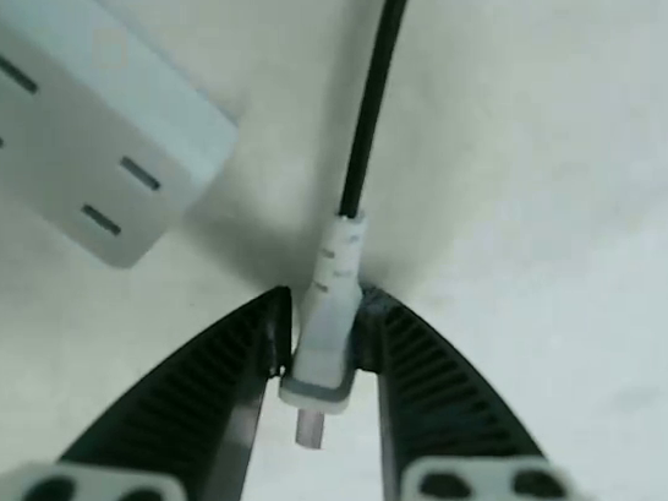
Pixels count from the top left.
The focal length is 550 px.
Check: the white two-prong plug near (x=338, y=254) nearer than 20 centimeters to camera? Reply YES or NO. YES.
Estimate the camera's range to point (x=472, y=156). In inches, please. 4.0 inches.
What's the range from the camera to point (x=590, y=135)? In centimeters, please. 9.7 centimeters.
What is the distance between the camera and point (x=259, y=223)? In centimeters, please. 11.4 centimeters.
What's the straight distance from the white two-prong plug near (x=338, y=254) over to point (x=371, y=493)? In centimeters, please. 8.8 centimeters.
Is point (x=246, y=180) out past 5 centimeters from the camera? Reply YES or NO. YES.
